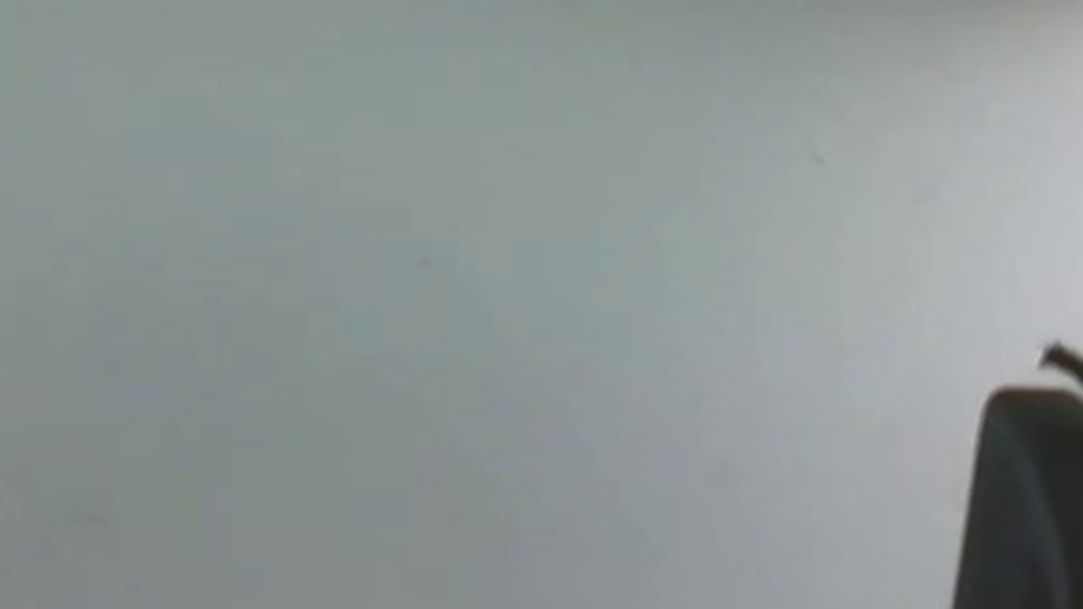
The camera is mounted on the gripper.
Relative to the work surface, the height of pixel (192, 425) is 0.0 cm.
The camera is 20.2 cm above the work surface.
